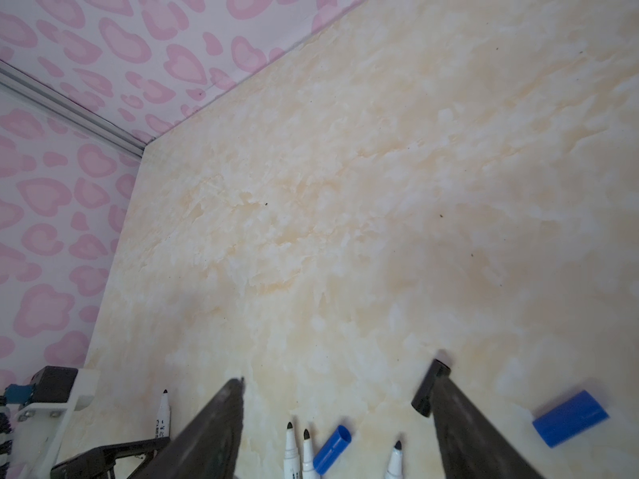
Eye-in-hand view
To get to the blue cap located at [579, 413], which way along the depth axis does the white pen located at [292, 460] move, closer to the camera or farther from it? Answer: closer
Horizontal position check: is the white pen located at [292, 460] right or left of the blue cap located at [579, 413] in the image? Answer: left
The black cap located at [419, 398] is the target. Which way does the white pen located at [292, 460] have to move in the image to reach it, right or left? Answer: right
